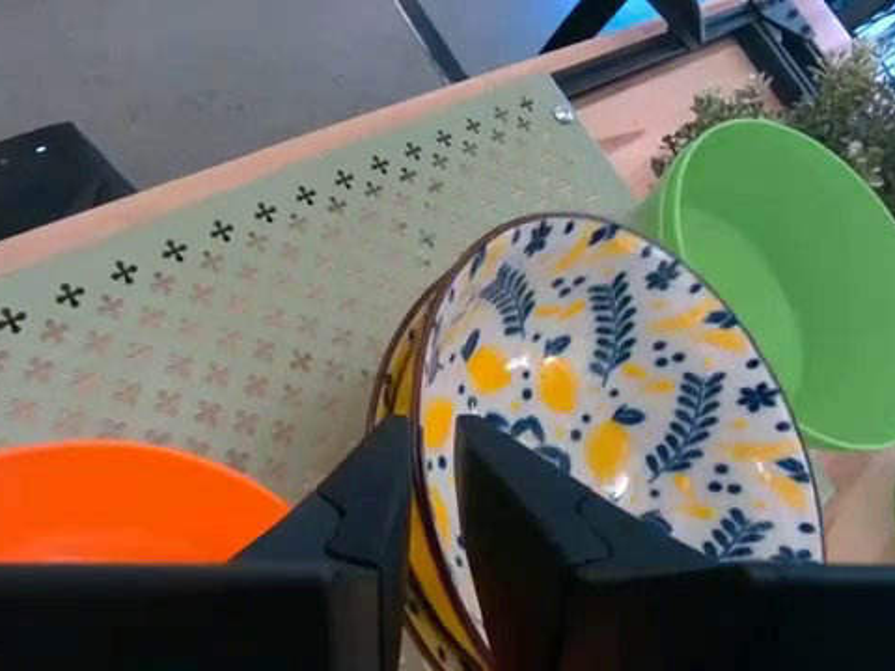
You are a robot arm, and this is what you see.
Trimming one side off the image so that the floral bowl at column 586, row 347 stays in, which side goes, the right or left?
Left.
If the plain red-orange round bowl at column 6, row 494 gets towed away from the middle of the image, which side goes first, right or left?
Left.
